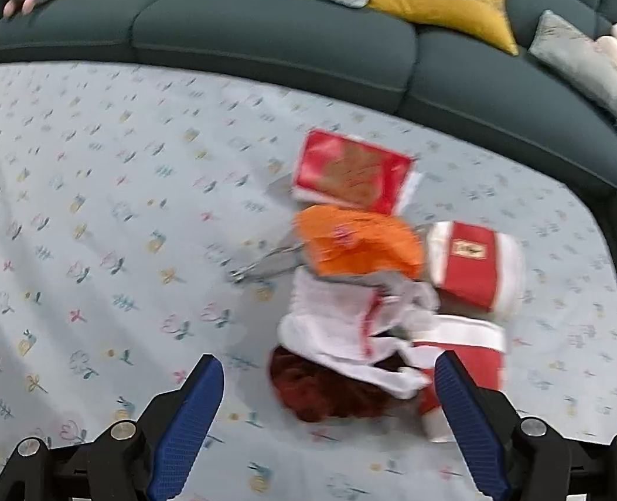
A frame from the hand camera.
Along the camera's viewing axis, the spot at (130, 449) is 6.7 cm out.
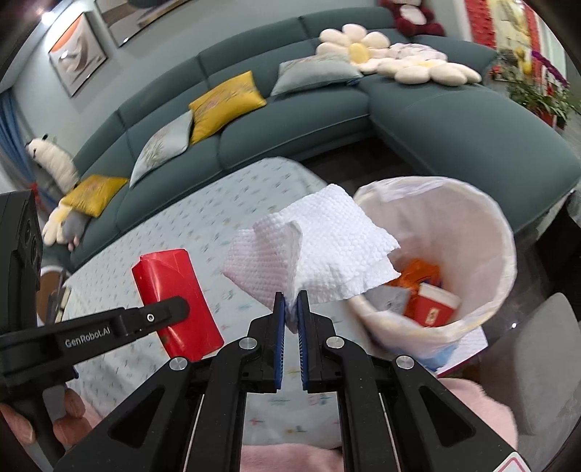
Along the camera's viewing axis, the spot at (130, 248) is 53.4 cm out.
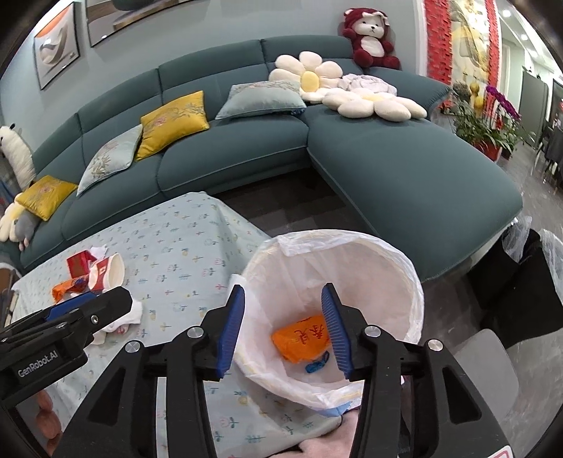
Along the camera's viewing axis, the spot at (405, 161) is 55.7 cm out.
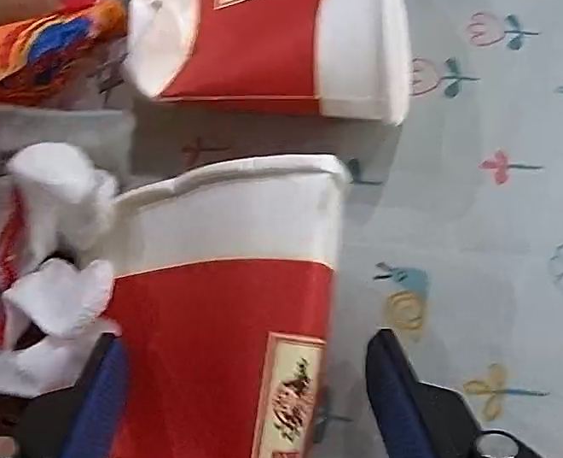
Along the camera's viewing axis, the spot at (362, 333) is 13.7 cm out.
